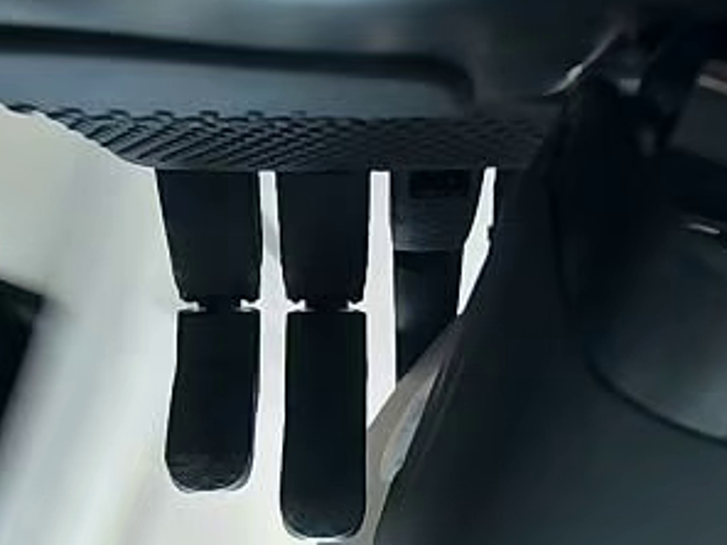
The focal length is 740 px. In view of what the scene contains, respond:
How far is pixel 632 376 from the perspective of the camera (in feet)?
0.181

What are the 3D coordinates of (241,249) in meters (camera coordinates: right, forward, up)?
(-0.025, 0.154, 0.005)

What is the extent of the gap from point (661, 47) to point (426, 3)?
0.058ft

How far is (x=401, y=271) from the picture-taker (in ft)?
0.530

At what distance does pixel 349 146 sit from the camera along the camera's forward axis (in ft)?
0.329

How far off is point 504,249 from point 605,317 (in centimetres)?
1.3

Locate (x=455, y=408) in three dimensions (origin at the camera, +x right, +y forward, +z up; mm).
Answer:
(9, 70, -13)

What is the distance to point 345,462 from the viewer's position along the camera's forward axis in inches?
5.68

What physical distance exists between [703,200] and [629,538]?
29 millimetres

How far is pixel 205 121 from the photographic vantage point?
81 mm

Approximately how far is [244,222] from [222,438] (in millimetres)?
44

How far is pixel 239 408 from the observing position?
0.499 feet

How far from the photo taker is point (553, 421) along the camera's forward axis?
0.060m

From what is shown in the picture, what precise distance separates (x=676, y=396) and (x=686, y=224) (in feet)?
0.043

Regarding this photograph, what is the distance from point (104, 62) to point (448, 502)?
0.049 metres

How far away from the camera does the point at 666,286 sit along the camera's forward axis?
5.2cm

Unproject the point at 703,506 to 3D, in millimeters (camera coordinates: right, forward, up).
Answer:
(27, 58, -19)

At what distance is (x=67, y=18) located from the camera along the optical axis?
0.171ft
